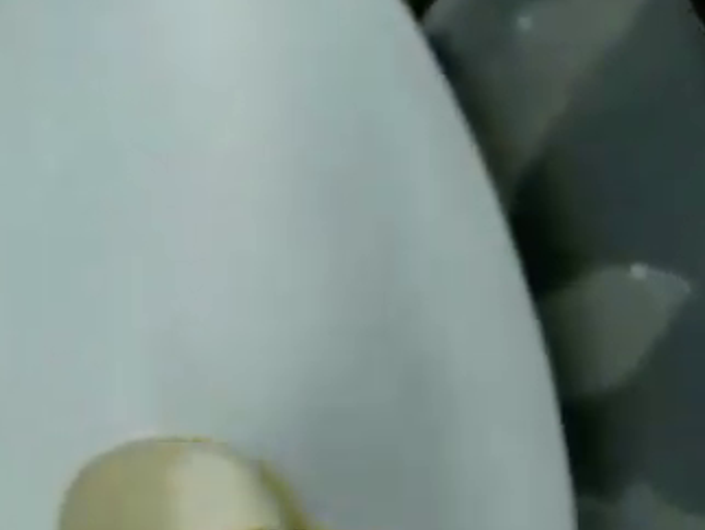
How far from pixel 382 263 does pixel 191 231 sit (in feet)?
0.33

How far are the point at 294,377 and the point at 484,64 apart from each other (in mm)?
220

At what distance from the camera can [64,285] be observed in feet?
0.73

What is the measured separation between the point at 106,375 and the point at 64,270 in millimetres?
67

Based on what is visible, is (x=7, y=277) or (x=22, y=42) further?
(x=22, y=42)

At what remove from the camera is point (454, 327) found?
0.23 metres

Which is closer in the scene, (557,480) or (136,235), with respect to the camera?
(557,480)

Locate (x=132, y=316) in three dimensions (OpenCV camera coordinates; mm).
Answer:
(-113, 25, 221)

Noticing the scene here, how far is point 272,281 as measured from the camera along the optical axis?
0.23 metres

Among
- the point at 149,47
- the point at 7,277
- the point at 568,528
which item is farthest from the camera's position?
the point at 149,47

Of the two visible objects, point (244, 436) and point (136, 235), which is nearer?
point (244, 436)

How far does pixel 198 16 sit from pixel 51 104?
0.12m

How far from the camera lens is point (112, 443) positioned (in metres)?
0.20

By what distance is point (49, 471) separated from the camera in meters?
0.19

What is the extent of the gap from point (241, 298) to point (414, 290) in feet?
0.28

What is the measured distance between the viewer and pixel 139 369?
213 millimetres

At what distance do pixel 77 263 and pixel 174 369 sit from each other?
0.09 metres

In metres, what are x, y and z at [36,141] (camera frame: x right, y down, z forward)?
(-0.205, -0.092, 0.252)

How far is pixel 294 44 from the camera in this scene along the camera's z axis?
279 mm

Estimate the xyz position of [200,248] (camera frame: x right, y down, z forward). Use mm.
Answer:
(-78, -10, 234)

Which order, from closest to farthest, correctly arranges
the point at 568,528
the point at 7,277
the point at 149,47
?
the point at 568,528
the point at 7,277
the point at 149,47

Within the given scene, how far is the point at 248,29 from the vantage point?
0.928 feet

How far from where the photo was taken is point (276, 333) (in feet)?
0.73
